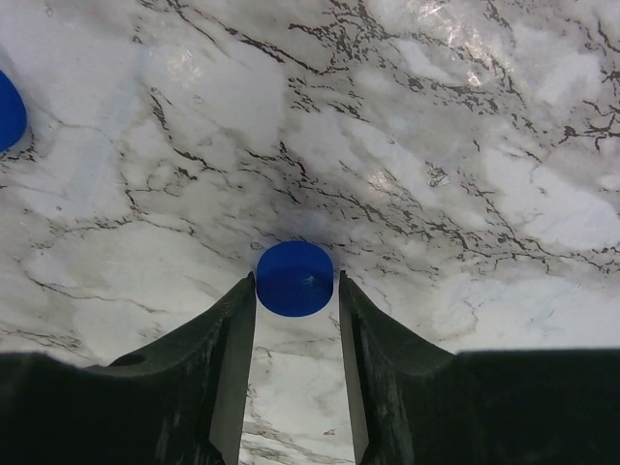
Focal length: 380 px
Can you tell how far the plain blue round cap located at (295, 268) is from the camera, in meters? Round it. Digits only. 0.14
